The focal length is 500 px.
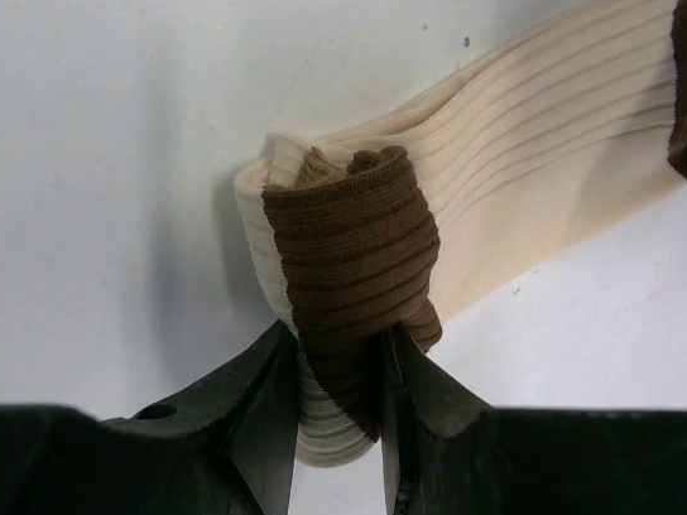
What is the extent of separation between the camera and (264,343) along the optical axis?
0.372 ft

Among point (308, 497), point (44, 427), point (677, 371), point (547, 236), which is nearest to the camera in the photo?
point (44, 427)

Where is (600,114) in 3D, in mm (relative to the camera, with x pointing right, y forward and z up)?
(78, 148, 44)

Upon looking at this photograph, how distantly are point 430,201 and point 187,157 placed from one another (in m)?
0.066

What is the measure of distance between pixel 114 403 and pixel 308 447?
0.204ft

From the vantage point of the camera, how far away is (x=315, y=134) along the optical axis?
131 mm

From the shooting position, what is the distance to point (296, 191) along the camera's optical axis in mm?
108

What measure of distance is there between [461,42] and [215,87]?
0.216 feet

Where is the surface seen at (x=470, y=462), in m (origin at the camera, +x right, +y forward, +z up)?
(0.010, 0.038, -0.016)

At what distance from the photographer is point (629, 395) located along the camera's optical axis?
245 mm

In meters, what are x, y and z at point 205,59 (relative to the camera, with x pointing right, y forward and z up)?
(-0.032, 0.115, 0.046)

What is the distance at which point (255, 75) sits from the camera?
12.0 cm

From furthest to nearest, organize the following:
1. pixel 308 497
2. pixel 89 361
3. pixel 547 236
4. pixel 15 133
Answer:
pixel 308 497 → pixel 547 236 → pixel 89 361 → pixel 15 133

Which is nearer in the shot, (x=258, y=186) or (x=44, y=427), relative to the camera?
(x=44, y=427)

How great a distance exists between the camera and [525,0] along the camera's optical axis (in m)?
0.132

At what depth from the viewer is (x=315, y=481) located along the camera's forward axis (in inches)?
7.85

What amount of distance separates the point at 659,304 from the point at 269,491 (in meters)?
0.201

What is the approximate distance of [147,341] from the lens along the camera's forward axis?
0.145 m

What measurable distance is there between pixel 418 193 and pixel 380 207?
0.043 ft

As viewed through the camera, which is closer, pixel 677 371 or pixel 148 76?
pixel 148 76

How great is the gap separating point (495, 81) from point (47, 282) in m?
0.130

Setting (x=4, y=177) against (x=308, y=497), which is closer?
(x=4, y=177)

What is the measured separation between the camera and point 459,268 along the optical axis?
164mm
